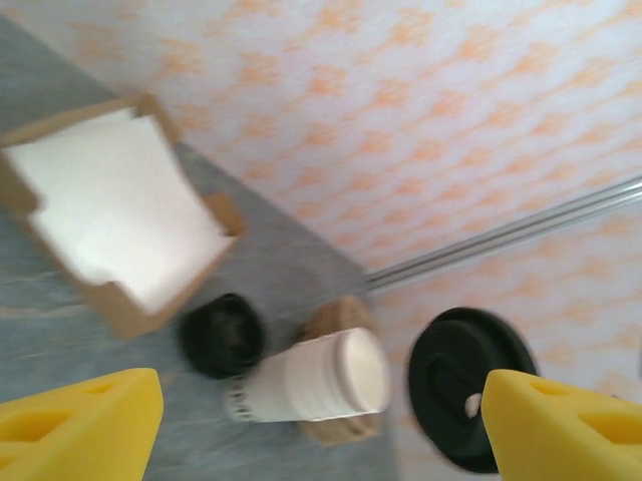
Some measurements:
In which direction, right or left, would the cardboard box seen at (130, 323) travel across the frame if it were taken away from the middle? left
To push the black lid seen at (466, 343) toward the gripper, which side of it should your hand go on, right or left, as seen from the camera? right
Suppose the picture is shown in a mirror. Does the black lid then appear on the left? yes
